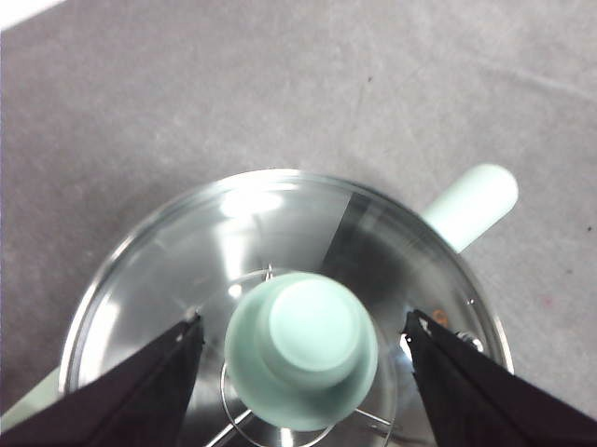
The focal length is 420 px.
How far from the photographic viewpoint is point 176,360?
101mm

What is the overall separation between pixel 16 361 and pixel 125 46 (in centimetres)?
29.4

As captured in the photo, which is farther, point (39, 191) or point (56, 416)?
point (39, 191)

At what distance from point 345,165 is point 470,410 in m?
0.304

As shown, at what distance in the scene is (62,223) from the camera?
31.8 cm

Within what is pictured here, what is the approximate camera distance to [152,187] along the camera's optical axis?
0.341 m

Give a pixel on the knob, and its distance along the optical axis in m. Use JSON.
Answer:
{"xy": [303, 349], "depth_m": 0.117}

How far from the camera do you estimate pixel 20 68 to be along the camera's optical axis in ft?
1.253

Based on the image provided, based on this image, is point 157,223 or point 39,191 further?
point 39,191

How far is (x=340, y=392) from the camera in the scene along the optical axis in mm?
124

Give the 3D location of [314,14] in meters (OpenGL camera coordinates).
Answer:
(0.010, 0.229, -0.463)

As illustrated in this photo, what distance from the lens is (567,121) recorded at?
43.2cm

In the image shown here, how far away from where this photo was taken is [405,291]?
191mm

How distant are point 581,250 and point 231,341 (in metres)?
0.344

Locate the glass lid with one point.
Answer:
(280, 223)

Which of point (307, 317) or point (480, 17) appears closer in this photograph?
point (307, 317)

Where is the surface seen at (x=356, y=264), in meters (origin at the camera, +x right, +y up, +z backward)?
(0.025, -0.020, -0.207)

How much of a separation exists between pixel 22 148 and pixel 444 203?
12.93 inches

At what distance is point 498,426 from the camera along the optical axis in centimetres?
7.4
